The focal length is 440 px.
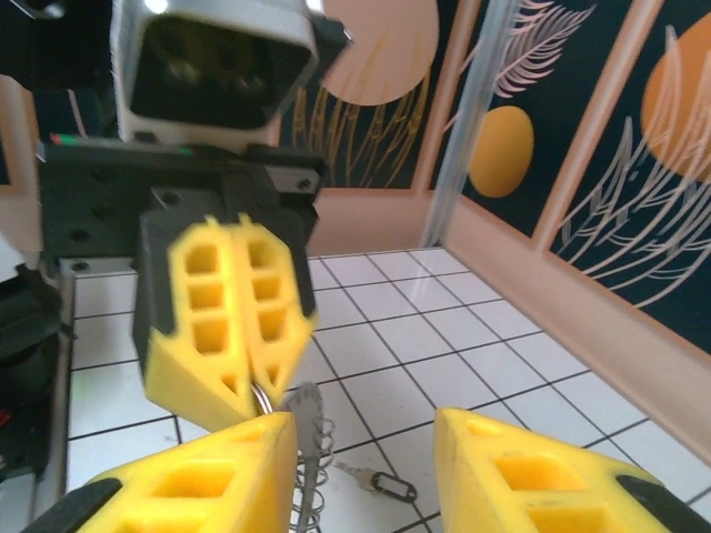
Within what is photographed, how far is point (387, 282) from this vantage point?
0.81 metres

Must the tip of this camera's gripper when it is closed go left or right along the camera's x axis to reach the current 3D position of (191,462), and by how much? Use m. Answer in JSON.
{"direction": "left", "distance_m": 0.028}

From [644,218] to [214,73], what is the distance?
2.294 ft

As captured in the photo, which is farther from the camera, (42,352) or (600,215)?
(600,215)

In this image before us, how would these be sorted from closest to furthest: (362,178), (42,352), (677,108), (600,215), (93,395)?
(42,352)
(93,395)
(677,108)
(600,215)
(362,178)

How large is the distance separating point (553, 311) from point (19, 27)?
31.54 inches

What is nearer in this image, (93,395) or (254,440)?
(254,440)

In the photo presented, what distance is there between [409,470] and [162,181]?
43.1 cm

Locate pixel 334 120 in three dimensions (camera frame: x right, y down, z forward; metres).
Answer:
(-0.037, -0.274, 0.796)

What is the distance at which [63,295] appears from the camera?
1.981 ft

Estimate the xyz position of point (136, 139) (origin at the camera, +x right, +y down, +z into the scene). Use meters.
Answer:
(-0.073, -0.044, 0.146)

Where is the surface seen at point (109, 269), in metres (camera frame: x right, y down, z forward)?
(-0.094, -0.001, 0.167)

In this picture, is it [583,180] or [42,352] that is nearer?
[42,352]

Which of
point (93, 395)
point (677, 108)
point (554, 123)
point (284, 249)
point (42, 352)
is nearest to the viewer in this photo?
point (284, 249)

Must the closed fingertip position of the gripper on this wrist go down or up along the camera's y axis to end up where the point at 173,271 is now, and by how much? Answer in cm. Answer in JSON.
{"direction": "up", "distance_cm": 3.4}

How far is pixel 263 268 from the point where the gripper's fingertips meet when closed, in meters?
0.07

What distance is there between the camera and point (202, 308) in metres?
0.13

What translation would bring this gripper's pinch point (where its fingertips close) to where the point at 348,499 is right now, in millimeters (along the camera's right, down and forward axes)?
(-9, 191, 339)

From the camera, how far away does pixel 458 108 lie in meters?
0.89

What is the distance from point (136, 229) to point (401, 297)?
2.104 ft

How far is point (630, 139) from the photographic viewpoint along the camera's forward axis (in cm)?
64.6

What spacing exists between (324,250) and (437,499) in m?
0.57

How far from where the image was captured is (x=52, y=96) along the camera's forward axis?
0.59 metres

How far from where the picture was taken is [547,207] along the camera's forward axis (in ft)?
2.56

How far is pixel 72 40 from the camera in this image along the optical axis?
0.663ft

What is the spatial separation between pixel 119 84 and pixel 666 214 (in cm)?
70.5

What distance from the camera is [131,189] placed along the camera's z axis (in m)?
0.14
